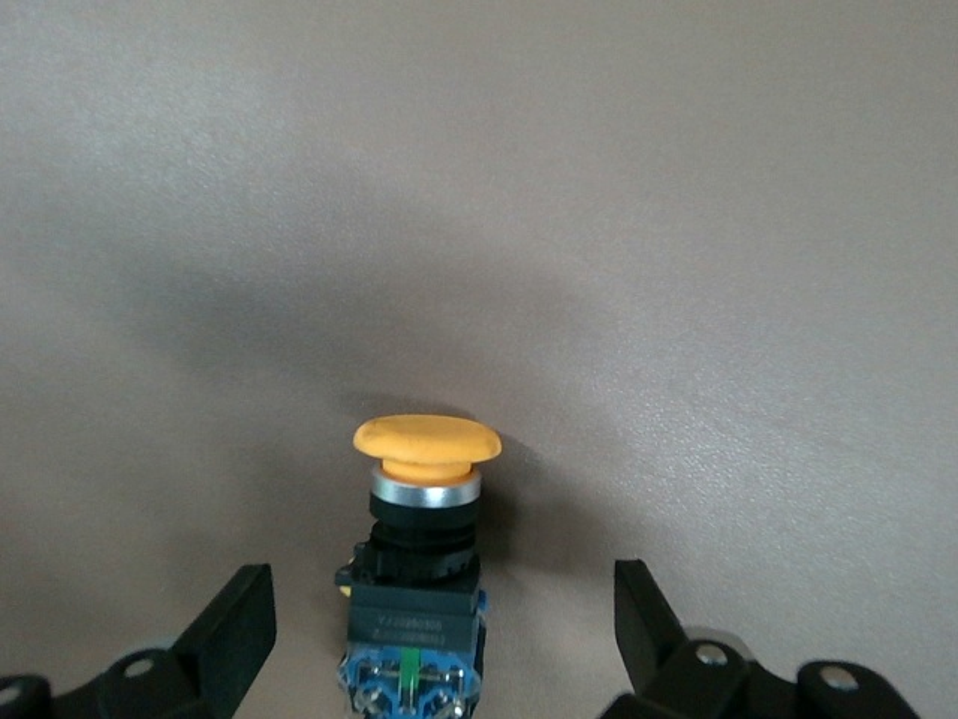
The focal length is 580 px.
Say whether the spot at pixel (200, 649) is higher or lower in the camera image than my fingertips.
The spot at pixel (200, 649) is lower in the camera image.
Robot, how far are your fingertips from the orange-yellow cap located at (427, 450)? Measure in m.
I'd put it at 0.045m.
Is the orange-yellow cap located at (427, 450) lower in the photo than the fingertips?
No.
